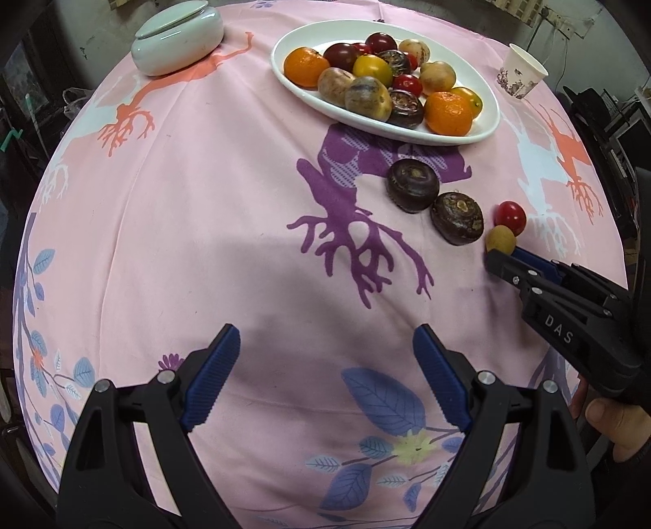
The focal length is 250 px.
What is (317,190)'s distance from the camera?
0.169 m

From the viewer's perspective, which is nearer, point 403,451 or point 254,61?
point 403,451

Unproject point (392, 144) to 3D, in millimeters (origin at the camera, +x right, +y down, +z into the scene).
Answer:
(58, -100, 197)

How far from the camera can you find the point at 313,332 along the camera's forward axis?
15.3cm

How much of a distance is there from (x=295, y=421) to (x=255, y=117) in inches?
9.40

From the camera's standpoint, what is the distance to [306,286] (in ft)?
0.526

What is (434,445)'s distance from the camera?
132 mm

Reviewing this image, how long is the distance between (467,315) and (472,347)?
0.026 metres

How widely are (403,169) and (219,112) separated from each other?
177 mm

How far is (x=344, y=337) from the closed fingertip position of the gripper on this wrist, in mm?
30

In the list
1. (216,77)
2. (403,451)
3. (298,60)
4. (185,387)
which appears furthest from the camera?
(216,77)

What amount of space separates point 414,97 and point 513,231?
145mm

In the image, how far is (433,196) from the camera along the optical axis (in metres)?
0.165

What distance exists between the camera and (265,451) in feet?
0.416

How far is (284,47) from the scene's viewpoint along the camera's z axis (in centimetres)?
19.8

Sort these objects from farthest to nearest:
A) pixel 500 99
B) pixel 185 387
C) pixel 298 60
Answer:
1. pixel 500 99
2. pixel 298 60
3. pixel 185 387

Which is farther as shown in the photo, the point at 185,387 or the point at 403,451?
the point at 403,451

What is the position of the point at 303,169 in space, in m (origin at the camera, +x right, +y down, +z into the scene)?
(-0.016, -0.063, 0.170)

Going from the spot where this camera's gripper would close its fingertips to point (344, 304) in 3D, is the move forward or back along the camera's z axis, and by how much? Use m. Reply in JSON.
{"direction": "forward", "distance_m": 0.028}

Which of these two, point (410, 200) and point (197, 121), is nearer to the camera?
point (410, 200)

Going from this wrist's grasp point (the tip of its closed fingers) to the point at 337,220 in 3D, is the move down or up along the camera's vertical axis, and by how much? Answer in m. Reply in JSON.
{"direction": "up", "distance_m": 0.061}

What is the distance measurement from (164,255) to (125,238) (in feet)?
0.156

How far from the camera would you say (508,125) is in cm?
22.5

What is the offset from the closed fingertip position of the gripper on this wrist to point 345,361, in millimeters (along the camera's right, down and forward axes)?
(13, 30, 19)

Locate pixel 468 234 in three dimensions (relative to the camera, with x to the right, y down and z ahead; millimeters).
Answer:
(103, -18, 159)

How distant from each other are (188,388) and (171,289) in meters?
0.108

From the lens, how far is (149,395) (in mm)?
58
